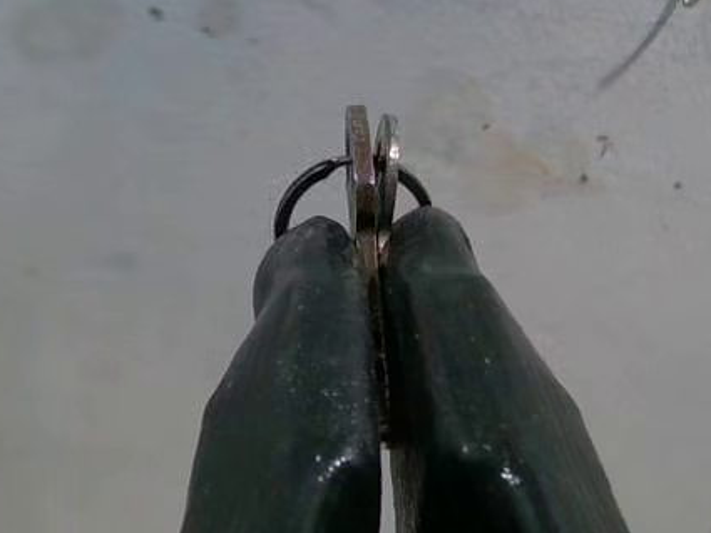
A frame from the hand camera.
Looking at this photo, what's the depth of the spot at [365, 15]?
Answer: roughly 343 millimetres
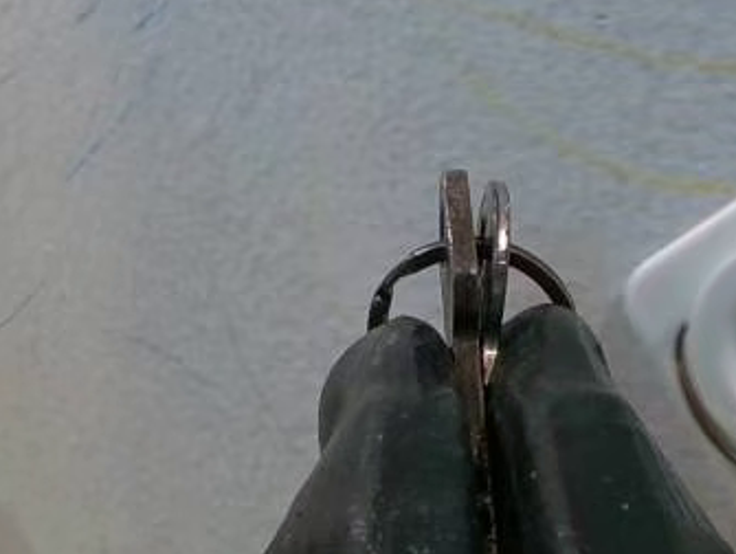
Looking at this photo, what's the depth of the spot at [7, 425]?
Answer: roughly 273 millimetres
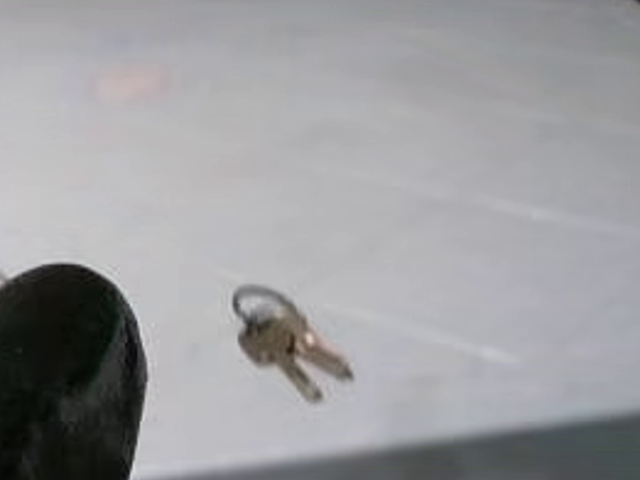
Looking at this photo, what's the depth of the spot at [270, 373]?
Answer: roughly 387 millimetres
